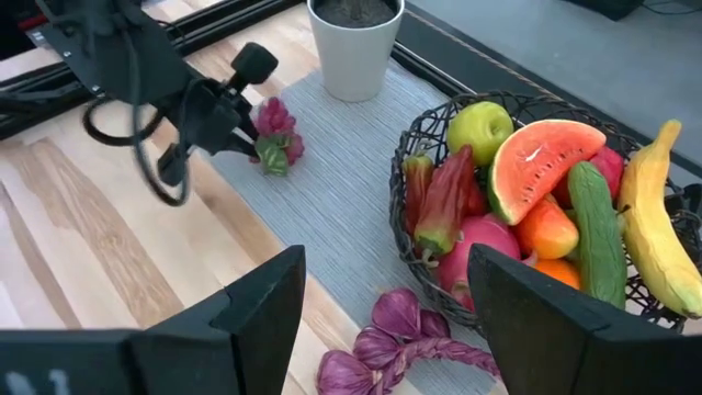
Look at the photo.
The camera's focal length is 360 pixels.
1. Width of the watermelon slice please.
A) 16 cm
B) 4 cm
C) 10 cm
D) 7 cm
D
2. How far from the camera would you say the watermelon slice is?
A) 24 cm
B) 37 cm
B
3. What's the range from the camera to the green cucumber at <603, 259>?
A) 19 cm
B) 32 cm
B
